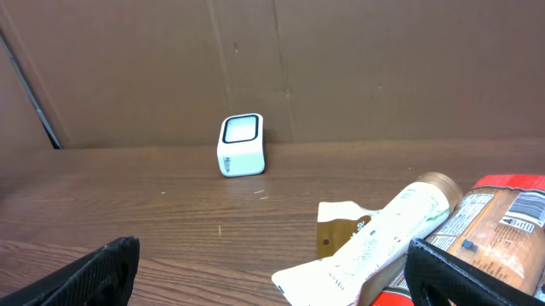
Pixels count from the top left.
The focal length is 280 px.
Give me the depth of the brown cardboard wall at (341, 59). Use cm.
Answer: 55.5
I'm trying to tell which is farther from the camera, the scanner at (240, 145) or the orange-red packet at (493, 222).
Answer: scanner
Give me the depth of the white packet at (374, 246). Use cm.
Answer: 24.0
the depth at pixel (449, 200), in cm?
Answer: 27.8
Which object has the greater depth, pixel (85, 294) or pixel (48, 204)?
Answer: pixel (48, 204)
